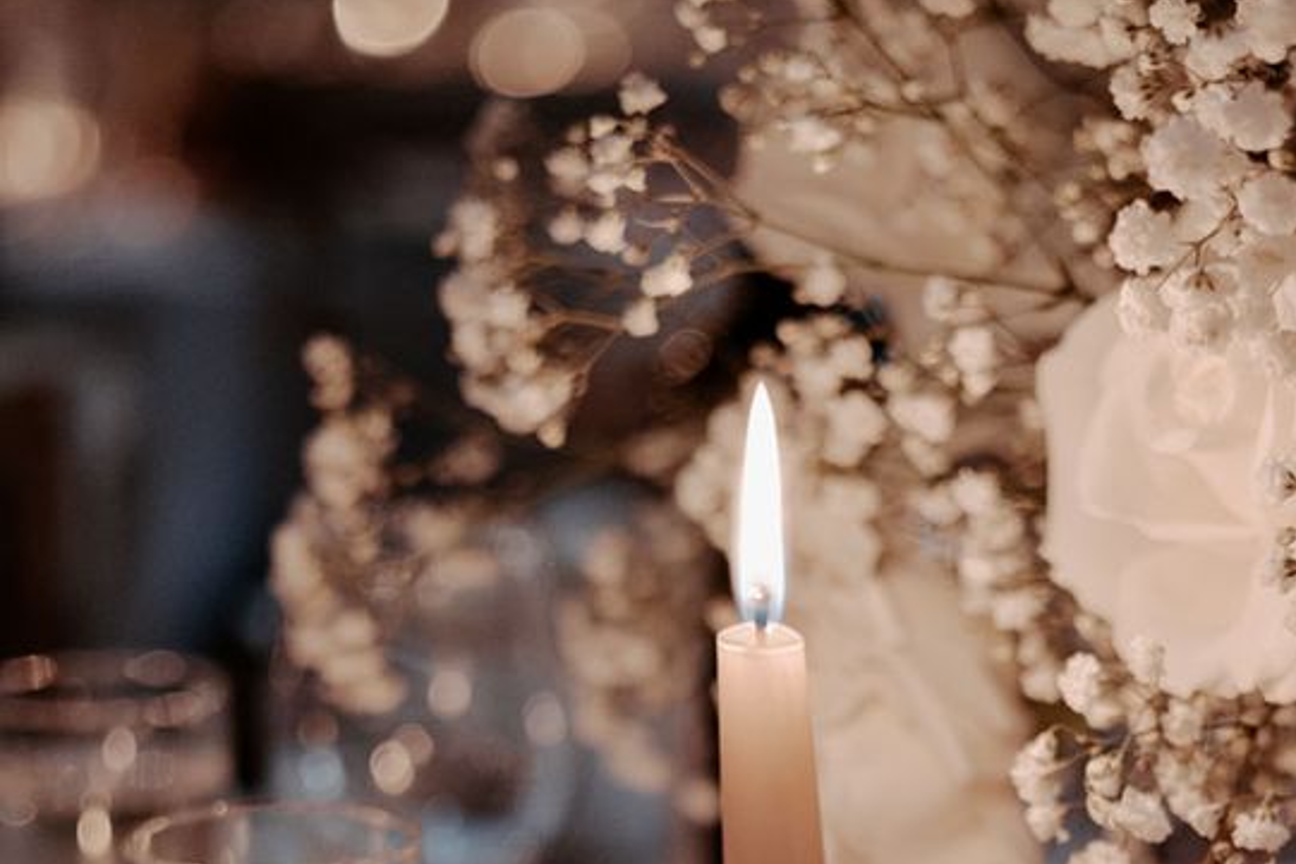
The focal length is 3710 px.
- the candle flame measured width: 0.009 m.
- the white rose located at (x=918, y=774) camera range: 0.793 m.
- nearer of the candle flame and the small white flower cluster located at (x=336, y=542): The candle flame.
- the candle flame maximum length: 0.045 m.
